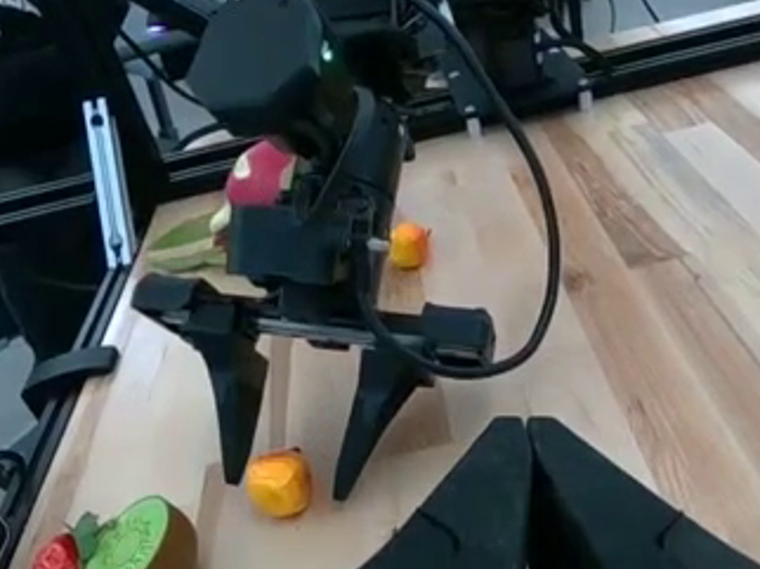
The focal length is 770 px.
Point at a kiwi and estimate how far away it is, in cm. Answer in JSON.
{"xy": [140, 565], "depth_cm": 32.3}
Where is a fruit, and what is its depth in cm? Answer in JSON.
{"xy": [277, 478], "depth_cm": 36.3}
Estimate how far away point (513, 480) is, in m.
0.081
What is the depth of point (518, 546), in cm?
6.8
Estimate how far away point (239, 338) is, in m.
0.385
